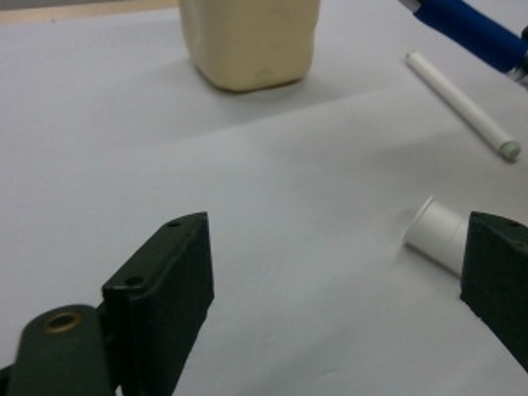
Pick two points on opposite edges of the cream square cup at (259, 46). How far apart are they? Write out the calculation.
Real size ≈ 9.2 cm
Edge pixels: (187, 46), (312, 46)
Size in the image = 312 − 187 = 125 px
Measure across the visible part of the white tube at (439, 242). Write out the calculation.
Real size ≈ 2.5 cm
Edge pixels: (429, 259), (457, 213)
Size in the image = √((457 − 429)² + (259 − 213)²) = 54 px
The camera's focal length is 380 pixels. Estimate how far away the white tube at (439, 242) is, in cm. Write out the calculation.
Depth = focal length × real size ÷ size in the image = 380 × 2.5 ÷ 54 = 17.6 cm
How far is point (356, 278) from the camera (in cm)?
17.3
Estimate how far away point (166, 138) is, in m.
0.231
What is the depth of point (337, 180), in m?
0.220
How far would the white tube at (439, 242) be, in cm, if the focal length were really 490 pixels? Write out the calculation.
Depth = focal length × real size ÷ size in the image = 490 × 2.5 ÷ 54 = 22.7 cm
